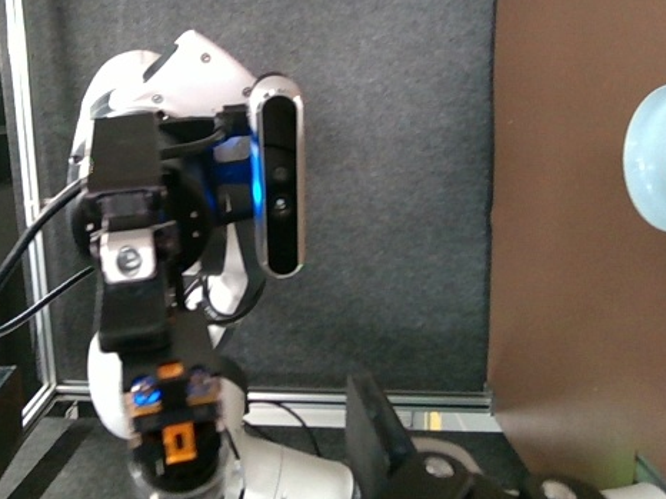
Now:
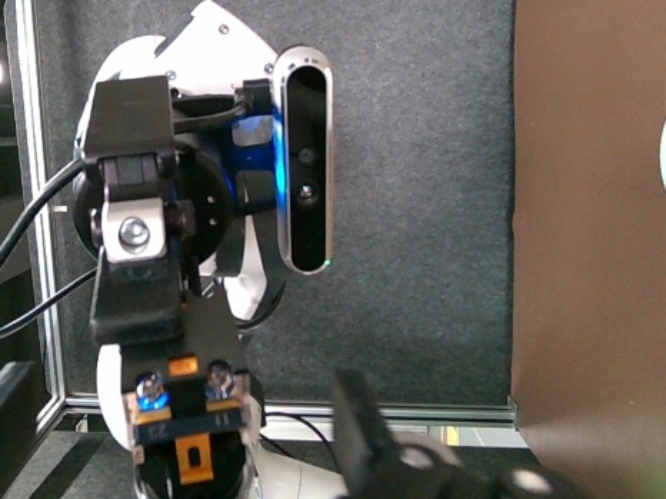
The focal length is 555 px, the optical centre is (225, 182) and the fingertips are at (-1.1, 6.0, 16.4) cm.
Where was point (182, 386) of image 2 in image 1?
[169, 386]
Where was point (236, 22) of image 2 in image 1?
[216, 51]
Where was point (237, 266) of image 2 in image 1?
[220, 266]
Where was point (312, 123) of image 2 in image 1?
[283, 148]
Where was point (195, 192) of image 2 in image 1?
[179, 210]
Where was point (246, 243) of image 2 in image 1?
[228, 246]
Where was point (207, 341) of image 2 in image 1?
[190, 348]
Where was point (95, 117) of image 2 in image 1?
[93, 157]
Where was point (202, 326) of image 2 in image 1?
[186, 337]
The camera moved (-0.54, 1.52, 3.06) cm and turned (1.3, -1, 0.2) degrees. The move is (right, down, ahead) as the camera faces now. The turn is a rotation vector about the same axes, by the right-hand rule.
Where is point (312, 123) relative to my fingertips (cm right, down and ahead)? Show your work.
In image 1: (283, 148)
Lens distortion: small
Corrected for the turn = (283, 148) rotated by (-1.3, 1, -0.2) degrees = (293, 160)
Shift in y = 160 − 123 = 37 px
Pixels from centre = 160 − 182 = -22 px
Depth = (focal length × move down − pixels from centre × move ahead) / shift = (555 × 1.52 − (-22) × 3.06) / 37 = (843.6 − (-67.32)) / 37 = 910.92 / 37 = 24.6 cm
Right of the camera = (x − centre x) × depth / focal length = (312 − 225) × 24.6 / 555 = 3.9 cm
Down from the camera = (y − centre y) × depth / focal length = (123 − 182) × 24.6 / 555 = -2.6 cm
From the fingertips = (right, down, depth) − fingertips = (3.9, -2.6, 24.6) − (-1.1, 6.0, 16.4) = (5.0, -8.6, 8.2) cm
Between the fingers? no
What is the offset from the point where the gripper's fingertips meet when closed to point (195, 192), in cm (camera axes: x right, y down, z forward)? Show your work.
In image 1: (179, 210)
Lens distortion: small
Corrected for the turn = (179, 210) rotated by (-1.3, 1, -0.2) degrees = (189, 223)
Shift in y = 223 − 192 = 31 px
Pixels from centre = 223 − 182 = 41 px
Depth = (focal length × move down − pixels from centre × move ahead) / shift = (555 × 1.52 − 41 × 3.06) / 31 = (843.6 − 125.46) / 31 = 718.14 / 31 = 23.2 cm
Right of the camera = (x − centre x) × depth / focal length = (195 − 225) × 23.2 / 555 = -1.3 cm
Down from the camera = (y − centre y) × depth / focal length = (192 − 182) × 23.2 / 555 = 0.4 cm
From the fingertips = (right, down, depth) − fingertips = (-1.3, 0.4, 23.2) − (-1.1, 6.0, 16.4) = (-0.2, -5.6, 6.8) cm
Between the fingers? no
